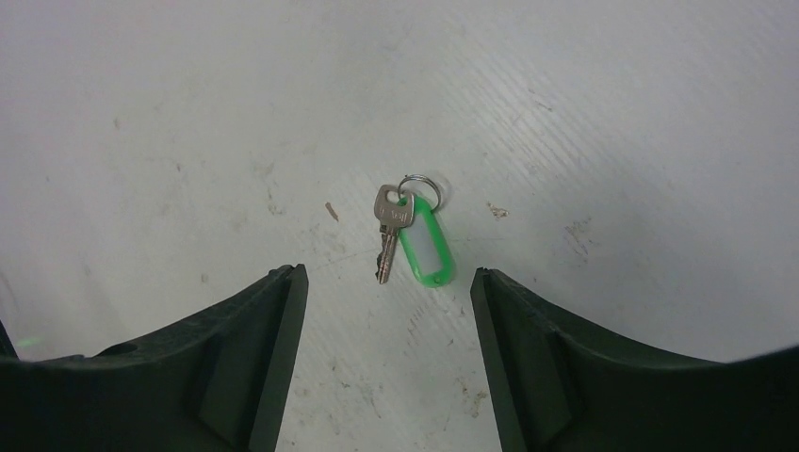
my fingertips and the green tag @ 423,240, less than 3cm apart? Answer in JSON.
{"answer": false}

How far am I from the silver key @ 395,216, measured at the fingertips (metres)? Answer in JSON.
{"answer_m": 0.072}

